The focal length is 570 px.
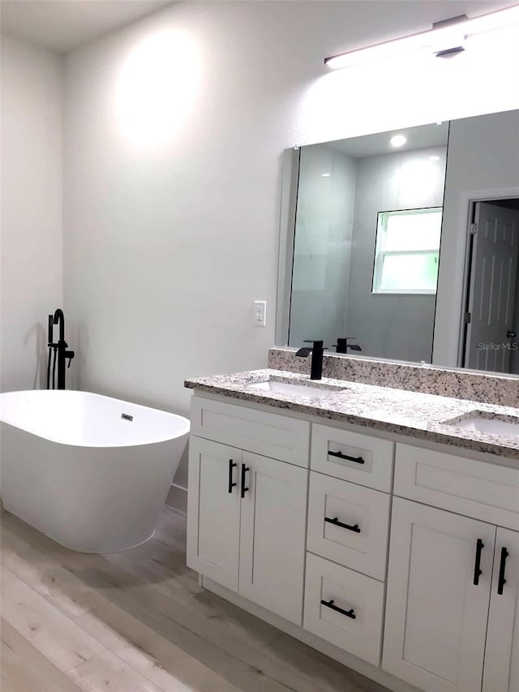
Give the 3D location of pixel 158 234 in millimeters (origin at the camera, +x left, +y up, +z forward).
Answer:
(584, 647, 3299)

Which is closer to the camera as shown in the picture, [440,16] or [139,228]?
[440,16]

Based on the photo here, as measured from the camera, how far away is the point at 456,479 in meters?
1.56

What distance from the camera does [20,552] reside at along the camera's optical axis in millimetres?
2648

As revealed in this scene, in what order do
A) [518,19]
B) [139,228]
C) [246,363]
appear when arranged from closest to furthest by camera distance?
[518,19] < [246,363] < [139,228]

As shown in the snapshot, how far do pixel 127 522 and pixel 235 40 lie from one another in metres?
2.39

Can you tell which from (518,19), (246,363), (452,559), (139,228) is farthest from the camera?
(139,228)

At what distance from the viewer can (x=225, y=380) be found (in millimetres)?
2311

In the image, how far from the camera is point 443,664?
160cm

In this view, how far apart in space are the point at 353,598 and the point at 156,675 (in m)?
0.70

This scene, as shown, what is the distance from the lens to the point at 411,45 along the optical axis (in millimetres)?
2168

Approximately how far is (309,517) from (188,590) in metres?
0.79

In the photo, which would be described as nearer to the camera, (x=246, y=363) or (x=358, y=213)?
(x=358, y=213)

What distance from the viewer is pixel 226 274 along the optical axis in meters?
2.95

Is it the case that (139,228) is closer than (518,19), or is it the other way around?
(518,19)

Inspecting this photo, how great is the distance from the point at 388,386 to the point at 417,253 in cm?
55

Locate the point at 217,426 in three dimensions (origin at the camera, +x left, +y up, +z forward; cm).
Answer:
(16, -31, 220)

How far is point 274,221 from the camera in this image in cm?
272

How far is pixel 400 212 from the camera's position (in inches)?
90.0

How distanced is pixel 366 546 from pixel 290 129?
6.05 feet

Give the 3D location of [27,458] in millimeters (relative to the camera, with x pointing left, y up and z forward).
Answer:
(1117, -544, 2750)

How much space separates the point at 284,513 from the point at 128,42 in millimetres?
2893

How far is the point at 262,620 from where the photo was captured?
85.5 inches
